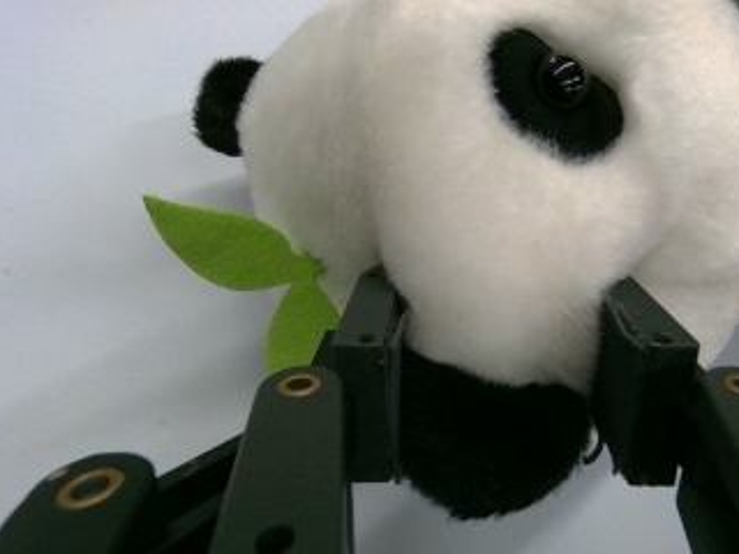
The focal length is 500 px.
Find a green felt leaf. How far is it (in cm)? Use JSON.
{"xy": [305, 317], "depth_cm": 11.9}
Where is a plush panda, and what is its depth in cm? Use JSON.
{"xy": [525, 148], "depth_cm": 8.1}
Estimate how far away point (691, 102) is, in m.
0.08
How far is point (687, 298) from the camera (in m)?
0.09
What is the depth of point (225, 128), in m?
0.13
